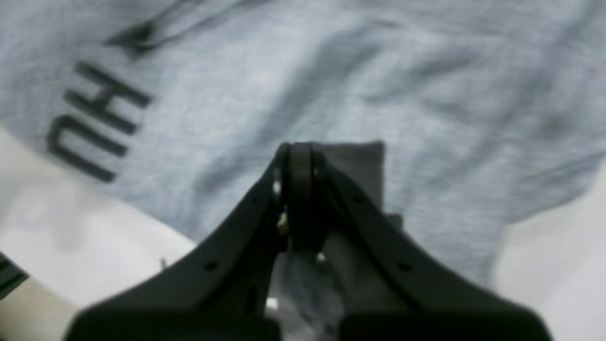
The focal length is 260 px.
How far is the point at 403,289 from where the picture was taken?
2.08 inches

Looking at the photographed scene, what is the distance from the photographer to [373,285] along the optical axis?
0.063 meters

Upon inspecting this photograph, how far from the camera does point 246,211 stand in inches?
3.11

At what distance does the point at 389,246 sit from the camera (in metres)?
0.066

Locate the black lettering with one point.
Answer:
[100,113]

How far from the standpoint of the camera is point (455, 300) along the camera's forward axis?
5.0 centimetres

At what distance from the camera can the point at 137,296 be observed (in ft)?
0.161

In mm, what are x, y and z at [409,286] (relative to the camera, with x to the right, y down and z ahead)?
(22, 24, 53)

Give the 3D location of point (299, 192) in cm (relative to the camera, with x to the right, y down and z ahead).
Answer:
(-0.2, 0.7, 9.2)

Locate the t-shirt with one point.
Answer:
[378,85]

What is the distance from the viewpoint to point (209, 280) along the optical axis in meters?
0.054

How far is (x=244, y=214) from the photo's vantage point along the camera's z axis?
0.078 metres
